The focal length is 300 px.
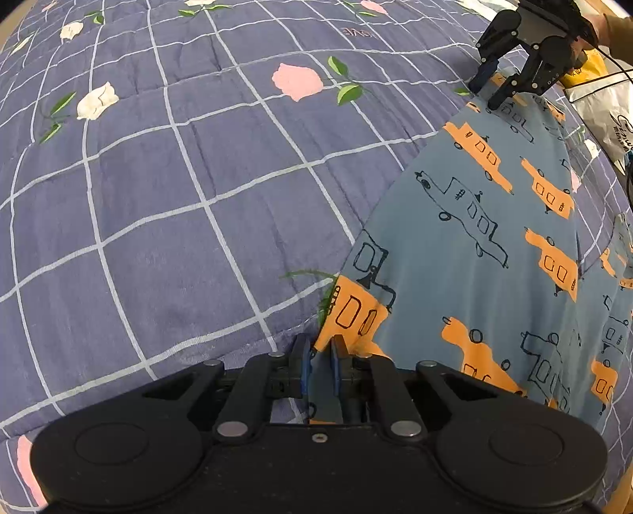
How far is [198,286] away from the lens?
5.63 inches

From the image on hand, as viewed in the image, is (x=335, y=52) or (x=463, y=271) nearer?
(x=463, y=271)

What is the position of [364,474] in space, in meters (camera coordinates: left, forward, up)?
(-0.008, 0.045, -0.037)

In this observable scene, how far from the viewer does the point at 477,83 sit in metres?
0.27

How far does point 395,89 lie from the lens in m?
0.24

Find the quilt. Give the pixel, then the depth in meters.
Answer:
(158,198), 0.150 meters

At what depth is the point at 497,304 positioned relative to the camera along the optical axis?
187mm

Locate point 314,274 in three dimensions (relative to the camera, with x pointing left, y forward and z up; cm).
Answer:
(0.3, 16.1, -0.2)

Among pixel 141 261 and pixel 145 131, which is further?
pixel 145 131

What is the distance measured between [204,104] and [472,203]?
220 millimetres

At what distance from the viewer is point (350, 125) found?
0.20 meters

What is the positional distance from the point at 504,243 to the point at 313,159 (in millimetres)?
167

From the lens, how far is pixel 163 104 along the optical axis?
171 mm

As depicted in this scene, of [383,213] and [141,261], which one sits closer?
[141,261]

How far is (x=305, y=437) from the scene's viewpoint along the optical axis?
5.5 centimetres

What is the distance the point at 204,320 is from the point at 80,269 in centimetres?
8.2

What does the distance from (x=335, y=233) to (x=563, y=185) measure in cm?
31.4

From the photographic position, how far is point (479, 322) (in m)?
0.18
